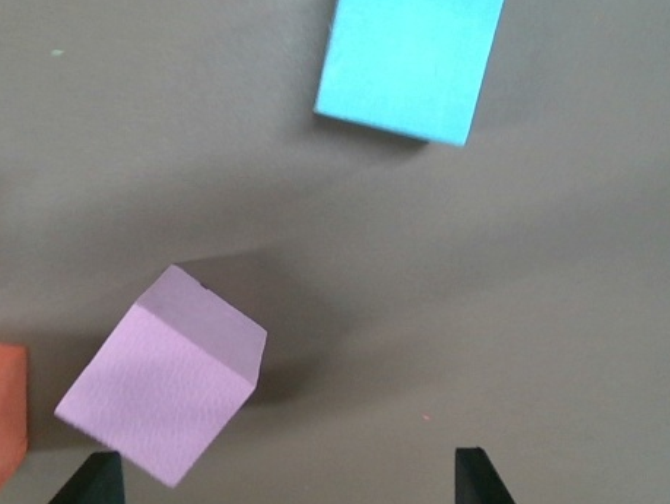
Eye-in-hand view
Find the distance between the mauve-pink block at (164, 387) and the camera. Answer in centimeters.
Depth: 23.2 centimeters.
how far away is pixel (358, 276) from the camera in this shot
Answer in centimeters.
Roughly 28.6 centimeters.
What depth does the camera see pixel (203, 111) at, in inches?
Close to 10.4 inches.
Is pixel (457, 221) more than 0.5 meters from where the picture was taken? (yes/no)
No
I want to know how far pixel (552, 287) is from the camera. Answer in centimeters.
Roughly 29.3 centimeters from the viewpoint.
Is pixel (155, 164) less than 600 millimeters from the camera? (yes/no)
Yes
